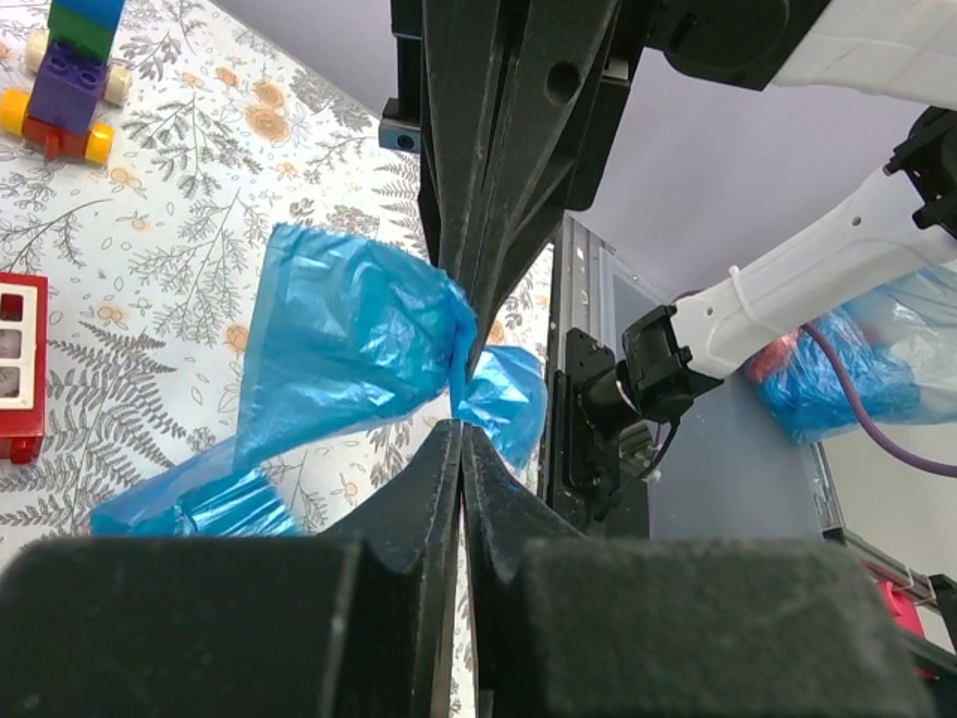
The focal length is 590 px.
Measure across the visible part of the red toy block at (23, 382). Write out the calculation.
Physical span ~ 10.2 cm
Edges: (23, 275), (23, 462)
Apparent span = 462 - 275 = 187 px
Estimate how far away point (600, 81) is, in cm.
16.4
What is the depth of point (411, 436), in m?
0.470
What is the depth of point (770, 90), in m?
0.636
